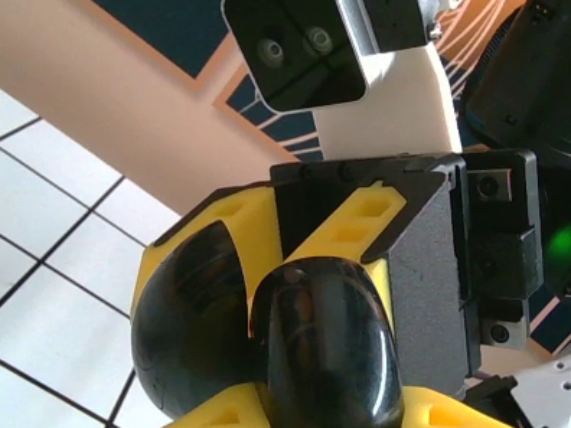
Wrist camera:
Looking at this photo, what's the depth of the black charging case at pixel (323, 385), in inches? 3
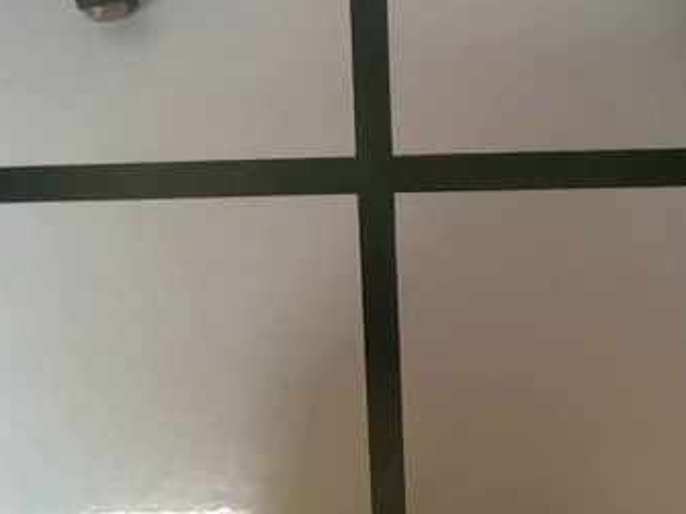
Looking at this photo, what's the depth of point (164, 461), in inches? 4
